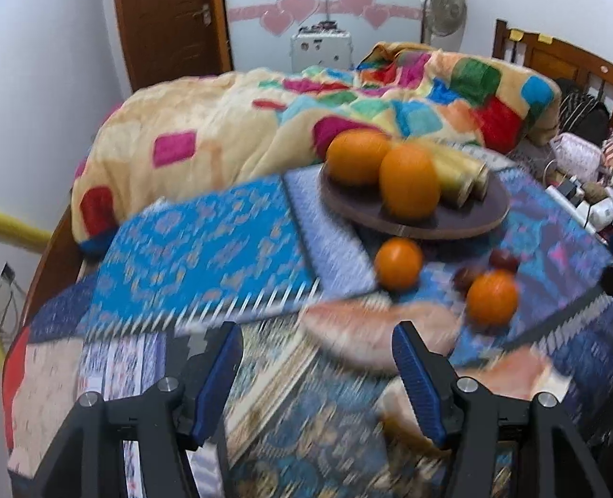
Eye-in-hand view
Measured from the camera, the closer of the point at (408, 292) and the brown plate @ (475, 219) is the point at (408, 292).
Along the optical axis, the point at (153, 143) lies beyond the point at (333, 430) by 0.372 m.
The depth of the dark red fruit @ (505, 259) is 0.188 m.
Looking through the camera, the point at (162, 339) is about 0.184 m away.
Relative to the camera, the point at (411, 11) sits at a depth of 1.534 m.
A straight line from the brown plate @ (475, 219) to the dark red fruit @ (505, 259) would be 0.056 m long.
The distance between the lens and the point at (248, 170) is 0.473 m.
